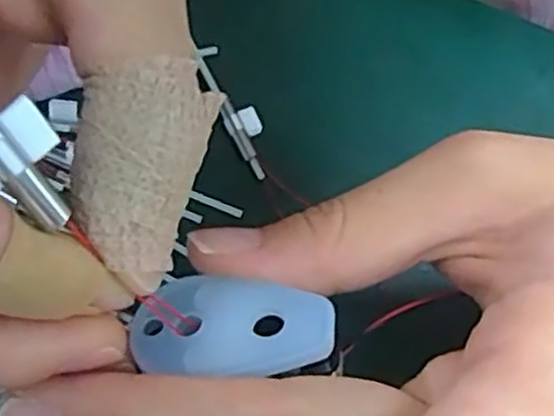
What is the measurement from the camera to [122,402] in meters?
0.116

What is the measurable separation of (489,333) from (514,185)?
38mm

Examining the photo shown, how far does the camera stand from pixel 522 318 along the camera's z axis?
0.345 ft

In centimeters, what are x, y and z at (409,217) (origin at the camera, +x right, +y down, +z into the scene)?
(2.3, 0.2, 13.6)

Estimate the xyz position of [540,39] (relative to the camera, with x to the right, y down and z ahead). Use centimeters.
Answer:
(8.6, -5.5, 26.3)

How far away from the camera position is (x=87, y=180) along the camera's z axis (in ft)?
0.375

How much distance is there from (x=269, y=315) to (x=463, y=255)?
0.122ft

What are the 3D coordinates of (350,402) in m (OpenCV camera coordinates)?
(0.011, 0.031, 0.115)

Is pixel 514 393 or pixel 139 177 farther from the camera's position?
pixel 139 177

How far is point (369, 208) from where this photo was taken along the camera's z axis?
0.137 m

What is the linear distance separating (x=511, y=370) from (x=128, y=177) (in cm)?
6.1

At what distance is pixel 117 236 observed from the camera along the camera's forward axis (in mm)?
114

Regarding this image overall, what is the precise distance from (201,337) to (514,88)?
175mm

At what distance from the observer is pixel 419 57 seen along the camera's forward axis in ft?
0.877

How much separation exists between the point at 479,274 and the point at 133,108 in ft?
0.211

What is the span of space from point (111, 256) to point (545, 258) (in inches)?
2.60

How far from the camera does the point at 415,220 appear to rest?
0.136 meters

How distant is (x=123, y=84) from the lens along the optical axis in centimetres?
11.4

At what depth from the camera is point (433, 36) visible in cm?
26.7
